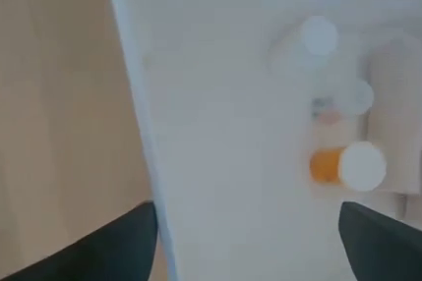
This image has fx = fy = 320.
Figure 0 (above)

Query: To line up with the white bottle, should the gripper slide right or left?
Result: Right.
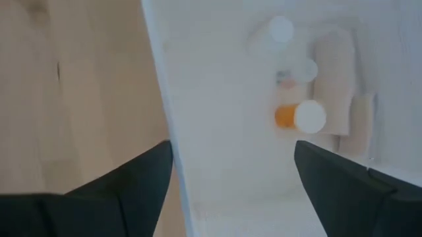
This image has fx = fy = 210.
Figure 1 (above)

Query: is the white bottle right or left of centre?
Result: Right.
